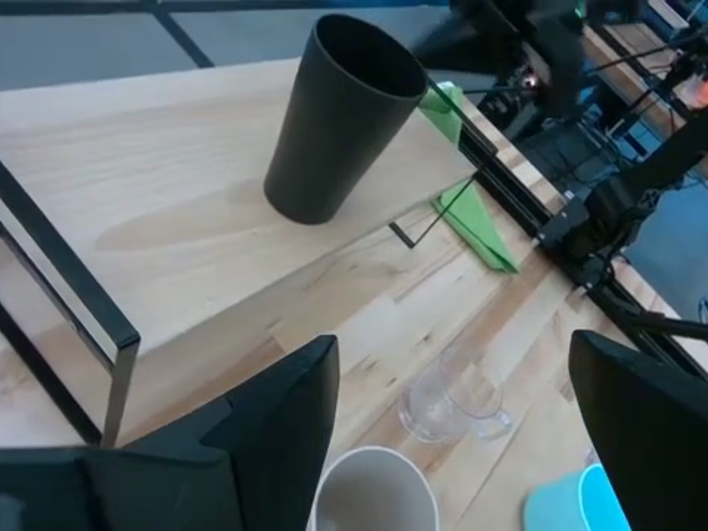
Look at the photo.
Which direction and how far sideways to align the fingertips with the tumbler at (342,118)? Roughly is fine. left 0.05 m
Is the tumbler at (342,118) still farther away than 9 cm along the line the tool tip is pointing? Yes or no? yes
